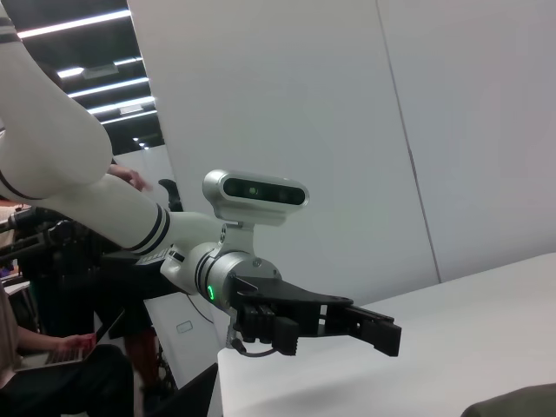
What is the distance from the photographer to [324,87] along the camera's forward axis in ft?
2.98

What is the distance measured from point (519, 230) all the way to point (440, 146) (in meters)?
0.21

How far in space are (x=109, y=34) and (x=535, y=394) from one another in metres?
3.57

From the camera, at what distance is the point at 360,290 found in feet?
3.08

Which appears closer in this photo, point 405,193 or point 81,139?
point 81,139

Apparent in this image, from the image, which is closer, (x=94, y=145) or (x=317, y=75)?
(x=94, y=145)

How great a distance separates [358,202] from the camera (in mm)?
930

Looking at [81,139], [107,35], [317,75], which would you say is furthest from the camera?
[107,35]

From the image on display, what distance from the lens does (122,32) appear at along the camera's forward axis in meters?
3.48

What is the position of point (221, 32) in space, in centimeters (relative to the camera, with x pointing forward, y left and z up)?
(87.7, 10.2, 29.5)

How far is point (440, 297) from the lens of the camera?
83.0cm

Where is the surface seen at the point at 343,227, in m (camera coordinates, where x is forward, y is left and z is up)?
(0.930, -0.107, -0.030)

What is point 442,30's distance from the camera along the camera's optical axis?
0.92 meters

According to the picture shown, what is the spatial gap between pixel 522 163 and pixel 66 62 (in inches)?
141.28

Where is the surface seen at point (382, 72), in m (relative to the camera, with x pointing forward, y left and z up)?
(0.918, -0.173, 0.240)

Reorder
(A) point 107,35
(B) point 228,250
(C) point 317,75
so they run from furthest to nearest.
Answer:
(A) point 107,35, (C) point 317,75, (B) point 228,250

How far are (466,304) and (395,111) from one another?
0.36 m

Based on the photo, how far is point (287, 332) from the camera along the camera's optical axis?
0.40m

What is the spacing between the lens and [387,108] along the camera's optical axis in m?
0.93

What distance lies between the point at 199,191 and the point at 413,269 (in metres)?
0.41

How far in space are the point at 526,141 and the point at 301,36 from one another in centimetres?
44.5

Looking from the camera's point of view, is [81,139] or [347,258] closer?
[81,139]

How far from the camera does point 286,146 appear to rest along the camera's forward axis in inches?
35.70
